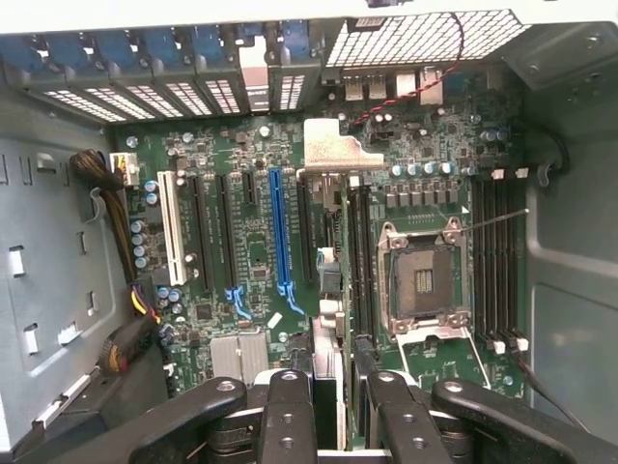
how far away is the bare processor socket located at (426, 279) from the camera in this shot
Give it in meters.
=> Close to 0.317 meters.
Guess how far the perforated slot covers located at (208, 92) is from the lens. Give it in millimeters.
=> The depth is 218 millimeters.
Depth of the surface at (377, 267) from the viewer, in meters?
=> It's about 0.312 meters away.
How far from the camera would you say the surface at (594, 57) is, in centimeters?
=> 20.4 centimeters from the camera.
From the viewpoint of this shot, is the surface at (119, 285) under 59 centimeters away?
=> Yes
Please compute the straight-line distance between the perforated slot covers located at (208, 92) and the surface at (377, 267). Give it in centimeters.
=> About 18.3 centimeters, straight-line.
